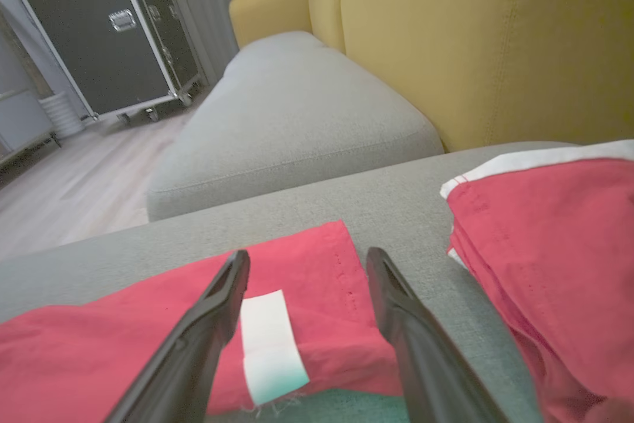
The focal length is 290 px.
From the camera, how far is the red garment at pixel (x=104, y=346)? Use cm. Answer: It's 17.4 centimeters away.
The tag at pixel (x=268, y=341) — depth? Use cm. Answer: The tag at pixel (x=268, y=341) sits about 14.6 centimeters away.
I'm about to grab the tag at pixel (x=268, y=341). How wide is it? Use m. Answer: It's about 0.026 meters across.
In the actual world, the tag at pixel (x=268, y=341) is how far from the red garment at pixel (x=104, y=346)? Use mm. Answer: roughly 109 millimeters
